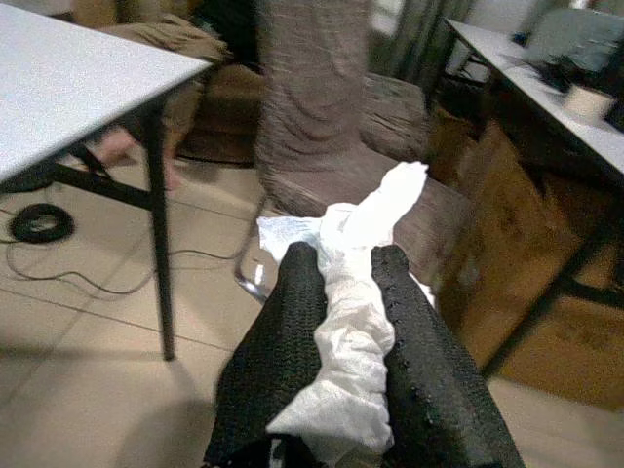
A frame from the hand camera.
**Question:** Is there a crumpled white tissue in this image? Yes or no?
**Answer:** Yes

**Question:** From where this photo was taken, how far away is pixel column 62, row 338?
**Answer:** 94.6 cm

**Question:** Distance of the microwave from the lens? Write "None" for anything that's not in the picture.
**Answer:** None

